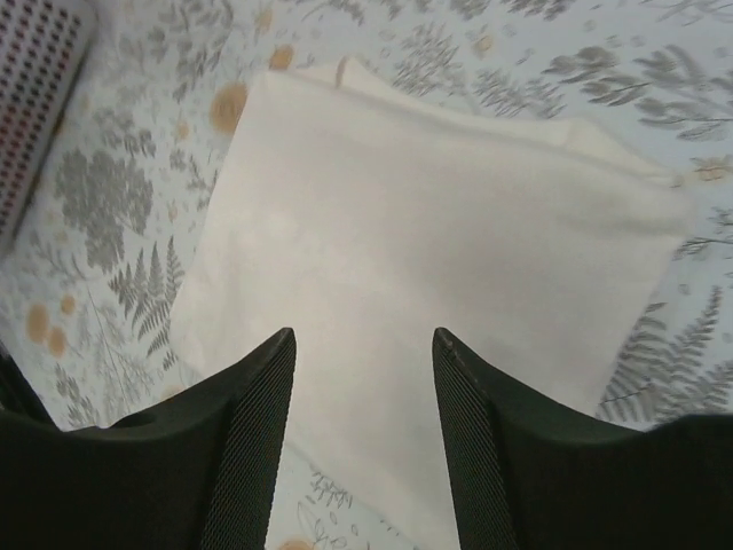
Q1. Hit the white lattice basket at (x=44, y=33) sideways toward the farthest side edge of the frame. Which way is that, right or left?
A1. right

Q2. Which direction, left or right, would you tug the white lattice basket at (x=44, y=33) to get it nearer the middle of the image?
A2. right

